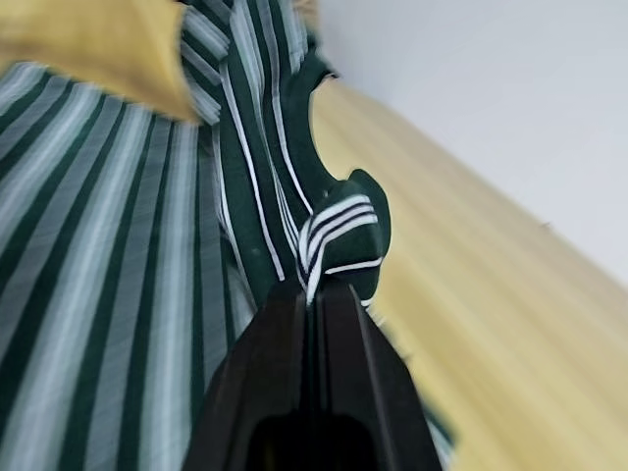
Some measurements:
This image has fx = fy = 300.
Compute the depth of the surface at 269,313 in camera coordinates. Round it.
Approximately 3 inches.
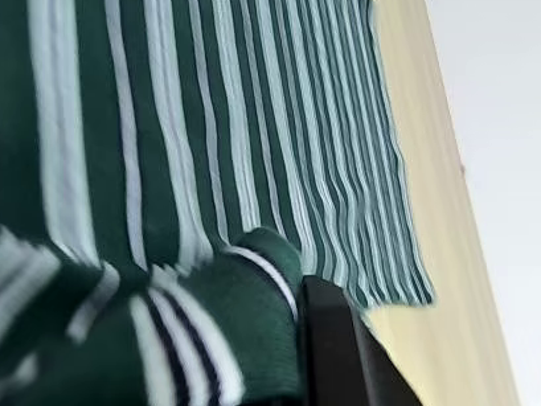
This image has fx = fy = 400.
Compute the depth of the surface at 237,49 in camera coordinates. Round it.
Approximately 8 inches.
